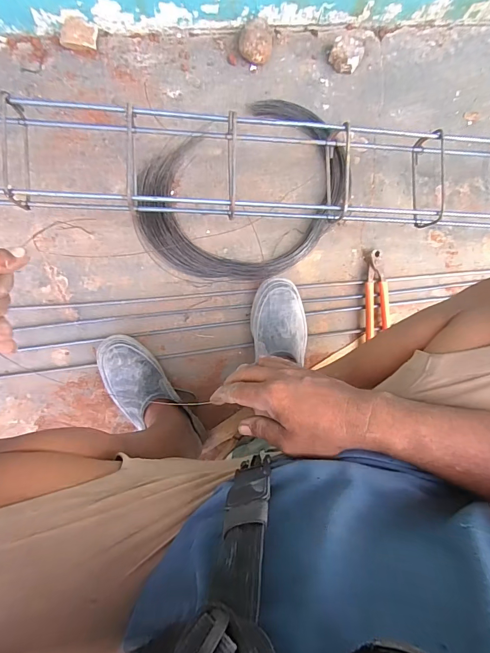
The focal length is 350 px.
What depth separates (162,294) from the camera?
0.73 meters

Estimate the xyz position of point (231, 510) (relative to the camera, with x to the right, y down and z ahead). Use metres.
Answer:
(-0.010, 0.146, 0.279)

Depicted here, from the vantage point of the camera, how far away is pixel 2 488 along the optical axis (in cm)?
27.8

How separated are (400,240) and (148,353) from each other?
0.57 meters

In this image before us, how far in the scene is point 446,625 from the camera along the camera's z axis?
18.2 cm

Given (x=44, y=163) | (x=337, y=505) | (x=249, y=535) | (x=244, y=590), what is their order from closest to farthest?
(x=244, y=590)
(x=249, y=535)
(x=337, y=505)
(x=44, y=163)

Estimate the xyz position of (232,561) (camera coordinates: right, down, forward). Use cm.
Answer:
(-0.8, 15.4, 23.0)

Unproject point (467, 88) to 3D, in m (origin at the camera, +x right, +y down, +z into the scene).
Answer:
(0.477, -0.511, 0.756)

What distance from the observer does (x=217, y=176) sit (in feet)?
2.40

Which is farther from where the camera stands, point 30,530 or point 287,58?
point 287,58

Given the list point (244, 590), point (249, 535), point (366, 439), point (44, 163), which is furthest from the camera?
point (44, 163)

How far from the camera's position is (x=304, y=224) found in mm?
736

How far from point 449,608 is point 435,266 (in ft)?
2.27

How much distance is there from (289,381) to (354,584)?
0.17m

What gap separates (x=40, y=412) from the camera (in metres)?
0.72

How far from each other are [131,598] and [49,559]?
83 millimetres

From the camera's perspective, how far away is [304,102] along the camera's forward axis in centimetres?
73.7

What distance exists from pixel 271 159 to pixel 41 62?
20.09 inches

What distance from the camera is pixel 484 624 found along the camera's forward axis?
0.18 meters

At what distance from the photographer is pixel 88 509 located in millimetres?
294

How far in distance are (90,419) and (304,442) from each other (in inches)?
21.56

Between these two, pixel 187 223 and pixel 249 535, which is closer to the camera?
pixel 249 535

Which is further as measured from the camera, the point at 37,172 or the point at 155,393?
the point at 37,172
